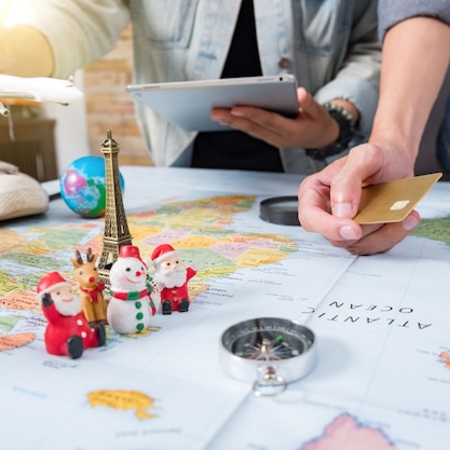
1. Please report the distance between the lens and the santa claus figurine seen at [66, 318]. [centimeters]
49.6 cm
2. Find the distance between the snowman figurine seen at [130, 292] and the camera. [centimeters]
51.4 cm
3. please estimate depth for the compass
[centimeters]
48.7 cm
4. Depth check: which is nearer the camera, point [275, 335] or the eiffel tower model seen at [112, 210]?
Point [275, 335]
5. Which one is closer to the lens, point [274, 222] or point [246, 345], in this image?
Point [246, 345]
